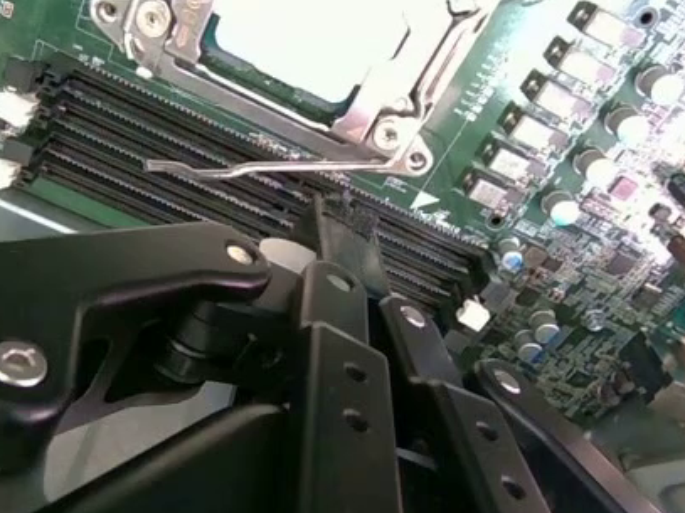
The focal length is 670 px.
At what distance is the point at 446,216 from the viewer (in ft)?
0.680

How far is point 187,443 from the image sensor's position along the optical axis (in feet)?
0.256

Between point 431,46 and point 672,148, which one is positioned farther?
point 672,148

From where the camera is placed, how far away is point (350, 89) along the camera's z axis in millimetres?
178

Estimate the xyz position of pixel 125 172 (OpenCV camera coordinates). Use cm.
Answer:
(-6.4, -2.5, 19.3)

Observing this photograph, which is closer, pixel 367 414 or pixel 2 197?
pixel 367 414

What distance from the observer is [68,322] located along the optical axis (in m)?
0.079

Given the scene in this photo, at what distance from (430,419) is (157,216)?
0.128 metres

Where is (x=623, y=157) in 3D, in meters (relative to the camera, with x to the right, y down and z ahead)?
(0.080, -0.028, 0.198)

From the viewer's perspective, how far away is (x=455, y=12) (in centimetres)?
17.3

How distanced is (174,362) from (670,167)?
0.522ft

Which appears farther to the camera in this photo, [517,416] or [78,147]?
[78,147]

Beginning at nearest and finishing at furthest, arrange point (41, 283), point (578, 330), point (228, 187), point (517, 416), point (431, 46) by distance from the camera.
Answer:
point (41, 283) → point (517, 416) → point (431, 46) → point (228, 187) → point (578, 330)

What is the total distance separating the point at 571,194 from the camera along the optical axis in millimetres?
201

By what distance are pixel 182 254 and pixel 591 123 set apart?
5.29 inches

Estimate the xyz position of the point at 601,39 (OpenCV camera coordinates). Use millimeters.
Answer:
(65, -55, 174)

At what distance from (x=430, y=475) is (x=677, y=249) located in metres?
0.150

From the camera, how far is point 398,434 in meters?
0.106

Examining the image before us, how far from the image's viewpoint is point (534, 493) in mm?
88

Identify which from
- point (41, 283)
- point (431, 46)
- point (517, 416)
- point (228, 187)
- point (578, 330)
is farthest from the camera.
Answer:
point (578, 330)

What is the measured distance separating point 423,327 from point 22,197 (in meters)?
0.136

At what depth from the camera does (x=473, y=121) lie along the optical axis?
0.628 feet
